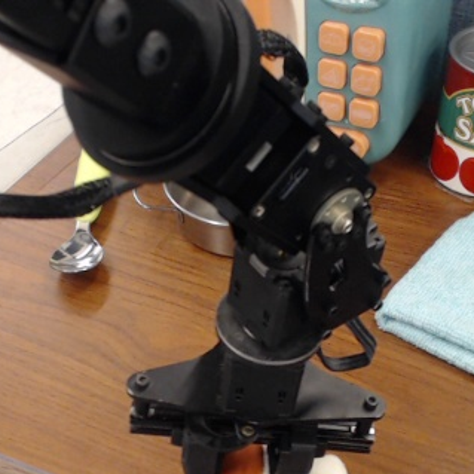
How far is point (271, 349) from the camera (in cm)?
31.2
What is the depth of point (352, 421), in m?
0.378
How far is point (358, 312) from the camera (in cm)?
31.4
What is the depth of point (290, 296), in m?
0.291
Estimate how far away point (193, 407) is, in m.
0.350
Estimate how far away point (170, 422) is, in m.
0.365
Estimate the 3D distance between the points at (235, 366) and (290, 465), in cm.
6.5
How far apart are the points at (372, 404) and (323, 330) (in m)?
0.067
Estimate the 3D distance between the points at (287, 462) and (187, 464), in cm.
4.1
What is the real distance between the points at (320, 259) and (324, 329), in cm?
4.0
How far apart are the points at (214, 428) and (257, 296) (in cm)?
8.3
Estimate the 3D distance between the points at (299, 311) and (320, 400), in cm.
6.7
